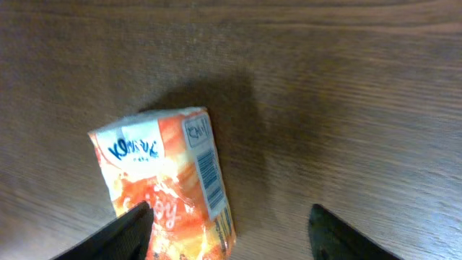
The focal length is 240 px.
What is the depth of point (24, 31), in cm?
15.2
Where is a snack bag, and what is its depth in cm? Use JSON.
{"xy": [156, 150], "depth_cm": 9.6}
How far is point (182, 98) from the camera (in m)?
0.12
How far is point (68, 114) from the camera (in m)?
0.15
